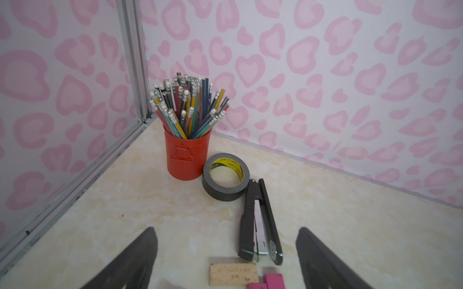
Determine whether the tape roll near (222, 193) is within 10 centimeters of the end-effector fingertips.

nope

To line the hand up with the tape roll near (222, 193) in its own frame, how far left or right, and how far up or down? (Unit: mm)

The in-plane displacement from the gripper axis to the tape roll near (222, 193) amounts to 7 millimeters left and 146 millimeters down.

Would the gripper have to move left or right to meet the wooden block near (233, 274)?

Looks like right.

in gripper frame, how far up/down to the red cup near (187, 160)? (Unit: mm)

The TCP, moving up or down in the gripper frame to center on the red cup near (187, 160), needs to go 87 millimeters down.

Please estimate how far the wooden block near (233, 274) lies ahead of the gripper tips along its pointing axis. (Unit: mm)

75 millimeters more.

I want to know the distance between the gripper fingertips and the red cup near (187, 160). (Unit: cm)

It's 24.3 centimeters.

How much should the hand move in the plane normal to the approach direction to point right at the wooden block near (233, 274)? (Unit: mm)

The gripper should go 11 millimeters right and 193 millimeters down.

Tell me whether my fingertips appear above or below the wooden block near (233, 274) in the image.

In the image, the fingertips are above the wooden block near (233, 274).

